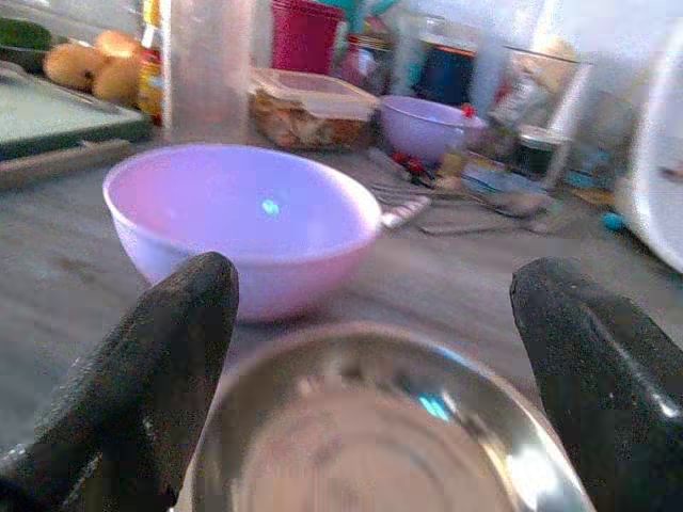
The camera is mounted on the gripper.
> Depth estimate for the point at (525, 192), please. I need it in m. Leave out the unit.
0.474
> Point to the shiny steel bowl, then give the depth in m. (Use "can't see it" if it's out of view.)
(375, 428), 0.168 meters
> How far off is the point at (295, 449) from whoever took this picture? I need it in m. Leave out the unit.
0.157
